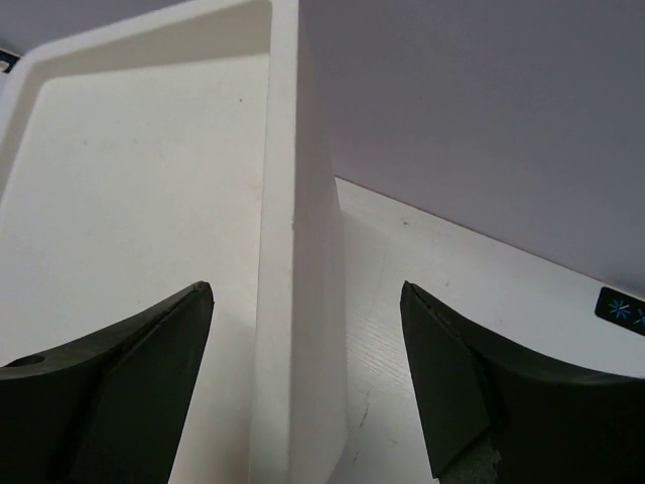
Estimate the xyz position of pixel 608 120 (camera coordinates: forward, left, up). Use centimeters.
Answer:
(23.7, -17.4, 7.8)

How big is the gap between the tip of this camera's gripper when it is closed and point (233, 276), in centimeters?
4.9

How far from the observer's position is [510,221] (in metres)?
0.384

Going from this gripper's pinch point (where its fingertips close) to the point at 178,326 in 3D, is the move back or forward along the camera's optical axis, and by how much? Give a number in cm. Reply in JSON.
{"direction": "back", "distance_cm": 3.3}

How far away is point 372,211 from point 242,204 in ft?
0.925

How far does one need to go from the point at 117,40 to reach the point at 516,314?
405 millimetres

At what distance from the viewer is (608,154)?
260mm

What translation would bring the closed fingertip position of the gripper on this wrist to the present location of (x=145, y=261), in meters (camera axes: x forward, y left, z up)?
(0.047, 0.082, 0.010)

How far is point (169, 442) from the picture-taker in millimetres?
110

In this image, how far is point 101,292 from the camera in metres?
0.197

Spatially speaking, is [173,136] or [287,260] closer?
[287,260]

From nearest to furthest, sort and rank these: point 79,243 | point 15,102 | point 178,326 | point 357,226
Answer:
1. point 178,326
2. point 79,243
3. point 15,102
4. point 357,226

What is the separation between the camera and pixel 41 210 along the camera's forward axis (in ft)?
0.723

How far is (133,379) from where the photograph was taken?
0.088 m

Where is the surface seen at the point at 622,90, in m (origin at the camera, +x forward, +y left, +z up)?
(0.217, -0.167, 0.088)

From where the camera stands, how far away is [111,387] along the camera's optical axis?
79 millimetres

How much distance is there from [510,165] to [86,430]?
327 mm

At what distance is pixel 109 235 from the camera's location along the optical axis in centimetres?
20.5

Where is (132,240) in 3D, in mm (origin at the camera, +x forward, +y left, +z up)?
(201, 98, 4)

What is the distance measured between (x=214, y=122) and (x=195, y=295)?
0.115 meters

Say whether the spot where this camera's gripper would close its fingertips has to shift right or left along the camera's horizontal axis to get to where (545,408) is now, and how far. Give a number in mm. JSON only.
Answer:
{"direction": "right", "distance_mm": 38}

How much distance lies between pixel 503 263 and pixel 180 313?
380 mm

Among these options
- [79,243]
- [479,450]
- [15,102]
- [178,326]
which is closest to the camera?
[479,450]

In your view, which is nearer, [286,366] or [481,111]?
[286,366]

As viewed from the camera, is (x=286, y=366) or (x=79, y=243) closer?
(x=286, y=366)

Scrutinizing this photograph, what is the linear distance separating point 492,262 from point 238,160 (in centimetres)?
31.9

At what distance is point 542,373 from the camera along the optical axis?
0.069 m
